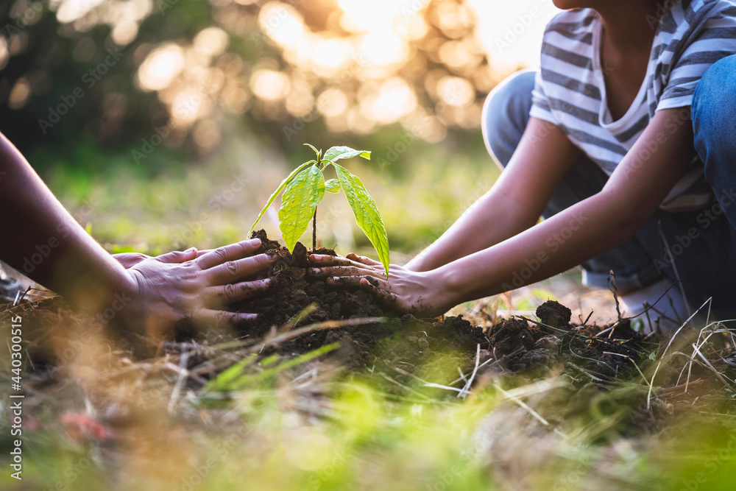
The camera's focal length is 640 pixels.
<question>Assess if point (248, 280) is at a larger distance from the camera than point (422, 391).
(A) Yes (B) No</question>
<answer>A</answer>
<question>How far into the scene is the green leaf at (366, 213), counting from the camera?
(A) 0.72 m (B) 0.41 m</question>
<answer>A</answer>
<question>quick check: point (573, 121) or point (692, 368) closer to cam?
(A) point (573, 121) (B) point (692, 368)</question>
<answer>B</answer>
<question>The seedling — depth?
(A) 0.71 m (B) 1.89 m (C) 1.16 m</question>
<answer>A</answer>
<question>how far apart the seedling at (313, 192) and the green leaf at (366, 213)
(A) 0.59 m (B) 0.28 m (C) 0.06 m (D) 0.13 m</question>
<answer>C</answer>
<question>Using depth, how far is point (573, 121) from point (248, 280)?
(A) 1.02 m (B) 0.57 m</question>
<answer>B</answer>
